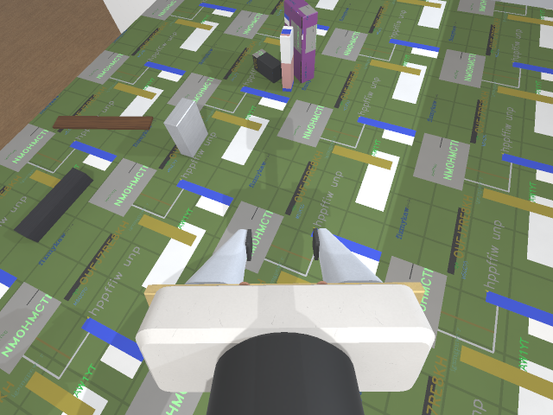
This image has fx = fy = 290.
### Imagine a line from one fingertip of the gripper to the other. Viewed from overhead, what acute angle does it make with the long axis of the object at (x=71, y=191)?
63 degrees.

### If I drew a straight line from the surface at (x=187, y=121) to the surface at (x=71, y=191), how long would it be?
18.4 centimeters.

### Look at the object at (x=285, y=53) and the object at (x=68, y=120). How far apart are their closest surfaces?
21.3 centimeters.

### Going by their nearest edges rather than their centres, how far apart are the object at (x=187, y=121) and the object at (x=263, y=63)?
14.4 centimeters.

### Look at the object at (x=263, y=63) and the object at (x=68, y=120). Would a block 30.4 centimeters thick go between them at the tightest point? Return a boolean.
False

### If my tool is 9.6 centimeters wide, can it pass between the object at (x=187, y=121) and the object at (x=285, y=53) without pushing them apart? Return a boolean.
True

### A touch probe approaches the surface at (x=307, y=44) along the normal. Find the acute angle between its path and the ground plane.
0 degrees.

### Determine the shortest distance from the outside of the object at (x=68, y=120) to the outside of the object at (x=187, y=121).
7.4 centimeters.

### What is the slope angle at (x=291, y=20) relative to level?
90 degrees.

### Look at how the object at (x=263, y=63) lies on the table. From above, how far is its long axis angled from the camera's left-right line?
49 degrees.

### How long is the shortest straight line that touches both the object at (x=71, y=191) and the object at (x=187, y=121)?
12.9 centimeters.

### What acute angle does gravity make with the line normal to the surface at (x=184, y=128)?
90 degrees.

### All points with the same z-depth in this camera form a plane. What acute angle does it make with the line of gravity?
63 degrees.

